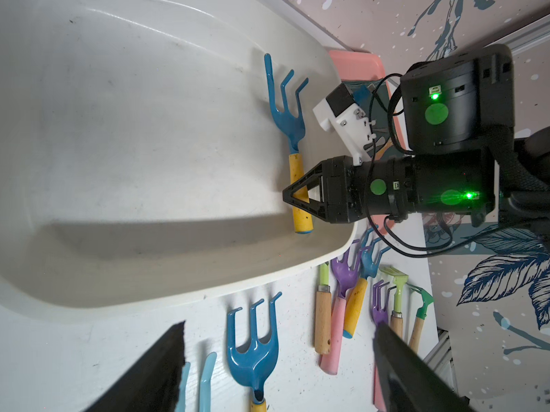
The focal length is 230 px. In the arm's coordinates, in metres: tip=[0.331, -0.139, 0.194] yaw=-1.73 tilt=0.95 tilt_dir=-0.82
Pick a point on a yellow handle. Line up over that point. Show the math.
Yellow handle: at (355, 299)
Going straight down, the gripper lands at: (191, 300)
Offset right in the image ≈ 0.313 m
Offset up in the image ≈ -0.039 m
Image right, in the arm's axes = (cos(yaw), sin(yaw)) = (cos(-1.73), sin(-1.73)) = (-0.159, -0.987)
Image up, in the arm's axes = (-sin(yaw), cos(yaw)) = (0.987, -0.159)
Move = offset right × image right + offset up × image up = 0.313 × (-0.159, -0.987) + (-0.039) × (0.987, -0.159) = (-0.088, -0.303) m
Goal = tip + move = (0.331, -0.139) + (-0.088, -0.303) = (0.243, -0.442) m
Distance to move = √((-0.088)² + (-0.303)²) = 0.316 m
Lined up before the move (within 0.02 m)? 0.316 ≥ 0.02, so no
